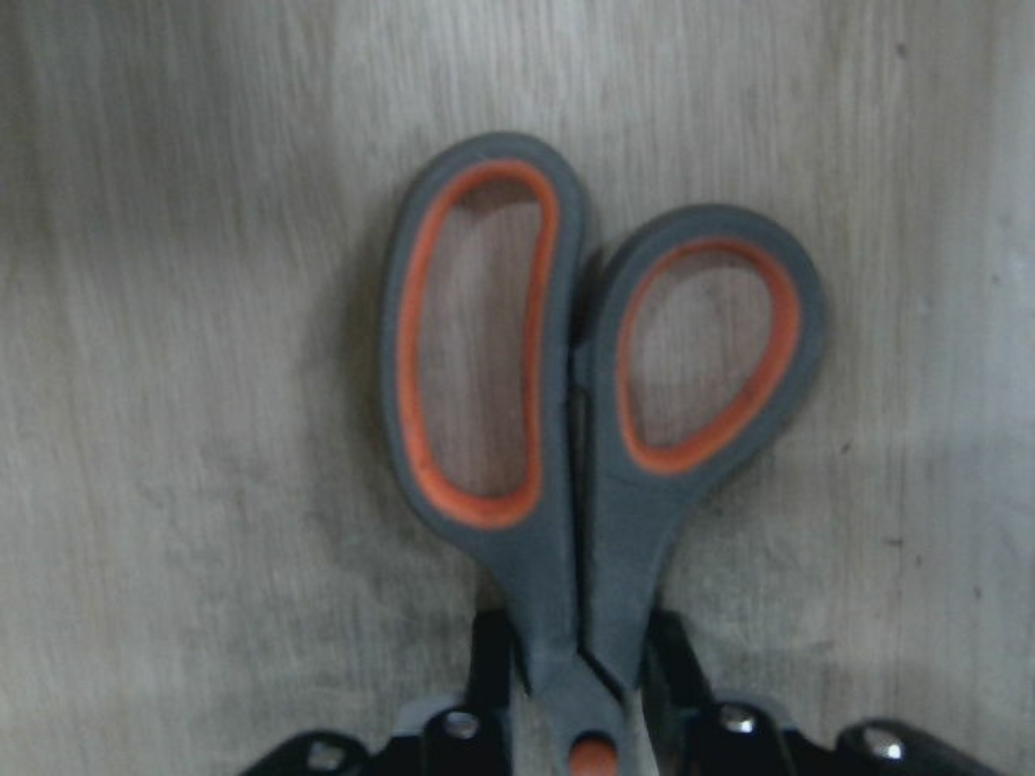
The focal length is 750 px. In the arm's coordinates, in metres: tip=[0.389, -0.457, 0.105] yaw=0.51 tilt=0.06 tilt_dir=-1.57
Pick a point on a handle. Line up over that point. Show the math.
Handle: at (641, 485)
Spot straight below the gripper: (577, 660)
Error right in the picture ~ 0.012 m
Error up in the picture ~ 0.044 m
Picture right, in the arm's axes = (cos(yaw), sin(yaw)) = (cos(0.51), sin(0.51)) = (0.873, 0.488)
Picture up, in the arm's axes = (-sin(yaw), cos(yaw)) = (-0.488, 0.873)
Move = error right * picture right + error up * picture up = 0.012 * (0.873, 0.488) + 0.044 * (-0.488, 0.873) = (-0.011, 0.044) m
Goal = tip + move = (0.389, -0.457) + (-0.011, 0.044) = (0.378, -0.413) m
Distance to move = sqrt((-0.011)**2 + 0.044**2) = 0.045 m
Lined up before moving (within 0.02 m)? 0.045 >= 0.02, so no
